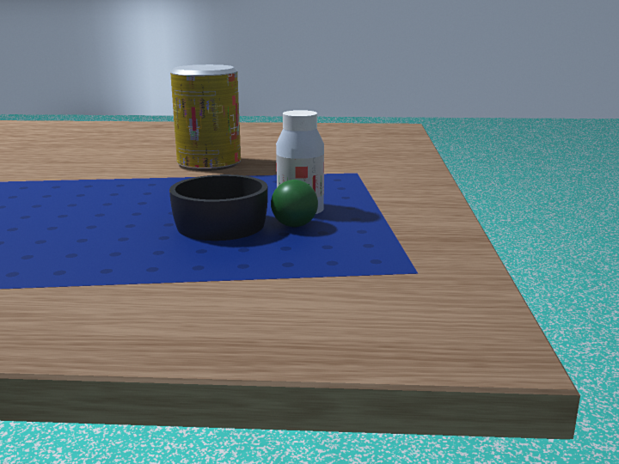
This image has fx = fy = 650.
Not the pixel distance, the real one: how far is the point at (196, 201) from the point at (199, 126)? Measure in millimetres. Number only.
224

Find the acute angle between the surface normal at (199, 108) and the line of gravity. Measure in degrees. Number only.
90

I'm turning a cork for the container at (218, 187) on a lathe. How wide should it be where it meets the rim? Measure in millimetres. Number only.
72

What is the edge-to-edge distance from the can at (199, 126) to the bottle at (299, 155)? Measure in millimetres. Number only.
145

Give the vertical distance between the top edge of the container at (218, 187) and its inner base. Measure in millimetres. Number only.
29

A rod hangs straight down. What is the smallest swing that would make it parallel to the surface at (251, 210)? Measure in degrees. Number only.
3

